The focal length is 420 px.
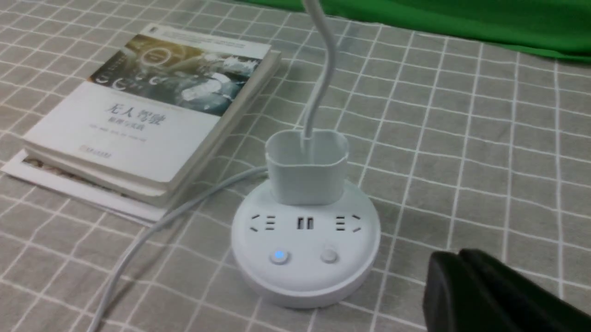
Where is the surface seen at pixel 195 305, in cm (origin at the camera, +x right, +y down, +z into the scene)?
(-9.3, 11.4, 36.0)

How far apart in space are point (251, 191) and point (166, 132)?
0.119 m

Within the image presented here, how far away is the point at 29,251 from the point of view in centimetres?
39.6

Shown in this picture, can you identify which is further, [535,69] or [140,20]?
[140,20]

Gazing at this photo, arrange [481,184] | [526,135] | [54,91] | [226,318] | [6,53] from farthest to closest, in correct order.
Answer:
[6,53], [54,91], [526,135], [481,184], [226,318]

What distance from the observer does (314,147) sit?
1.240 feet

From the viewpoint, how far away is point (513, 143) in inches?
18.73

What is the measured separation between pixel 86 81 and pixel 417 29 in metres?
0.456

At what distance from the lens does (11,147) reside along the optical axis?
18.79 inches

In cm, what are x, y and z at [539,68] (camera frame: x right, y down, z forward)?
(31.4, -14.1, 56.2)

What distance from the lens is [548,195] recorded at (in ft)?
1.406

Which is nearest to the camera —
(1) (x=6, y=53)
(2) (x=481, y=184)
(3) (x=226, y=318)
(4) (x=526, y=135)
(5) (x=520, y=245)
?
(3) (x=226, y=318)

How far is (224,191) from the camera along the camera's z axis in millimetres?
435

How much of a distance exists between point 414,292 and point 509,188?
16.1 cm

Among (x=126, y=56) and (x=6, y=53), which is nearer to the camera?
(x=126, y=56)

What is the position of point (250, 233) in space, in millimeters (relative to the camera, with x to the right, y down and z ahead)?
(-48, 54, 374)

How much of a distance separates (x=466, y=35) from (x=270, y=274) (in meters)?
0.464

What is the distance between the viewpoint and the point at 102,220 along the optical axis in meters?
0.420

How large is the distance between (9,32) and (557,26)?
2.596 ft

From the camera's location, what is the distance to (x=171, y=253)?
39.1cm

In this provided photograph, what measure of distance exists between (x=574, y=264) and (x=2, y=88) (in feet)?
2.249

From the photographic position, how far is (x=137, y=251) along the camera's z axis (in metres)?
0.394

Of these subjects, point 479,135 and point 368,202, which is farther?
point 479,135
